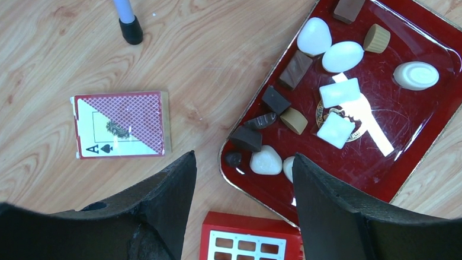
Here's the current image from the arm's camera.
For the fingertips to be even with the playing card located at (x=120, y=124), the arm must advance 8.2 centimeters.
